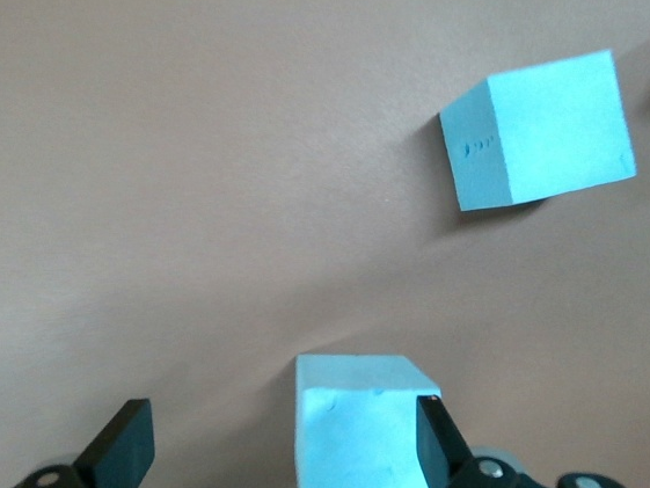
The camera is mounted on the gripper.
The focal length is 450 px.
depth reading for the point at (491, 173) (centimeters) = 21
measured depth of the light blue block seen at (353, 435) (centimeters) = 20
true distance the point at (491, 173) to the point at (415, 245) (centimeters) = 6
